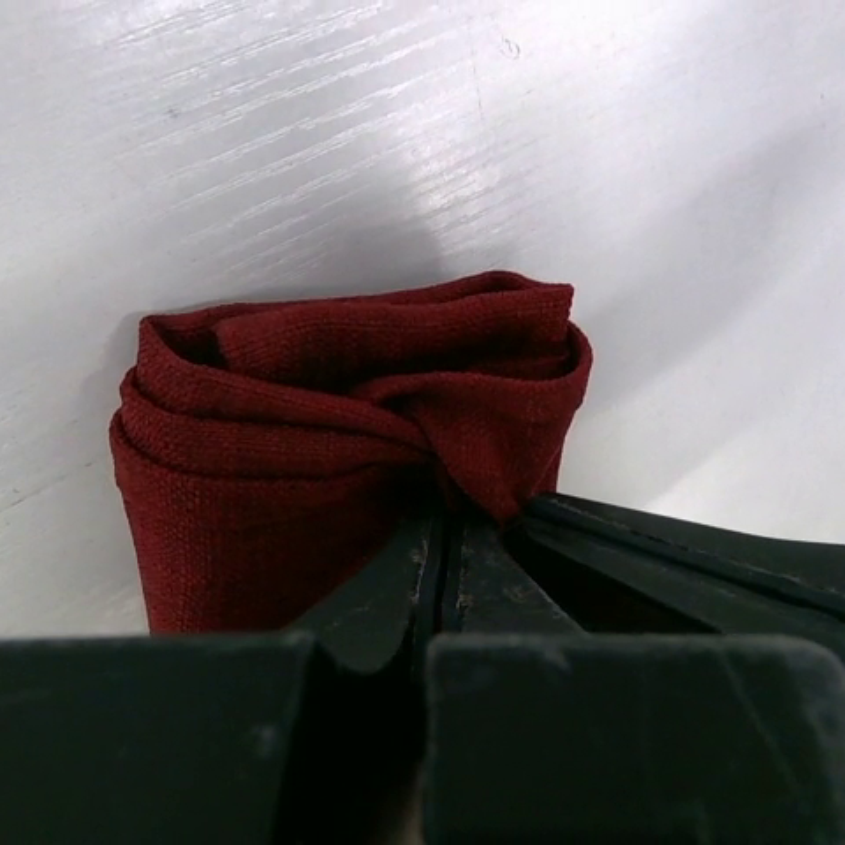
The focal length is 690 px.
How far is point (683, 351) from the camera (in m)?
0.20
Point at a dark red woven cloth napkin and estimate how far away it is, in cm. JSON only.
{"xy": [282, 430], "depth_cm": 11.2}
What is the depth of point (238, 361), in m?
0.11
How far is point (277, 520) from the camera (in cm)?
11.7
